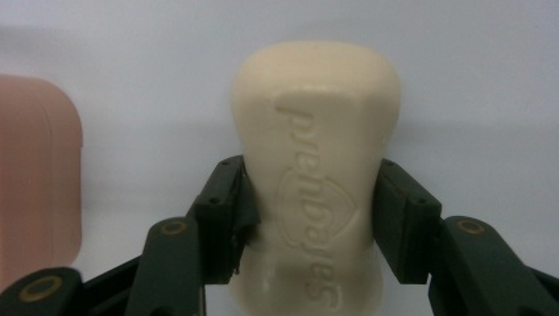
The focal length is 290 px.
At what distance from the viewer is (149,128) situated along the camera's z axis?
0.127 meters

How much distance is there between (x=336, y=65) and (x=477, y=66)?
0.229 ft

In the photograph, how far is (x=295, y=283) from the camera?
0.082m

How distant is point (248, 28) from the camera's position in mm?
116

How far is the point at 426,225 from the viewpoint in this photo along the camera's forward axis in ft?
0.229

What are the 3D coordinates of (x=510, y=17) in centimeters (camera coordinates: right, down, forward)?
(8.7, -5.3, 10.7)

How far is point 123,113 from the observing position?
0.416 feet

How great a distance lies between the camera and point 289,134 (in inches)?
3.16

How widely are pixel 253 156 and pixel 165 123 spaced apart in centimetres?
6.2

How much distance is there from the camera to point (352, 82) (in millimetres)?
79

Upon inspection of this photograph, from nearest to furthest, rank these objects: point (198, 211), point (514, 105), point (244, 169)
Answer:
point (198, 211) < point (244, 169) < point (514, 105)

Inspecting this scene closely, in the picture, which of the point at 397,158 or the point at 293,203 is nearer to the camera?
the point at 293,203

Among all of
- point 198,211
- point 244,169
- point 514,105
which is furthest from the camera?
point 514,105

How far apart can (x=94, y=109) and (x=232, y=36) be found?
0.070m

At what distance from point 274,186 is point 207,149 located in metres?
0.056

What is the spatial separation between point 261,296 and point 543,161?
0.124m

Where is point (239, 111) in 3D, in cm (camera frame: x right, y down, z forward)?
(-1.2, -1.4, 8.6)

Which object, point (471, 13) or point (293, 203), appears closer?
point (293, 203)

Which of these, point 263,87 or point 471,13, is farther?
point 471,13

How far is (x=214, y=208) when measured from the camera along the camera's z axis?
0.070 metres

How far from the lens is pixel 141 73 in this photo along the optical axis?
123 mm

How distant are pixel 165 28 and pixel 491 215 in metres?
0.160

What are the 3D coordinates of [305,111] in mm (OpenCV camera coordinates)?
(7, -13, 79)
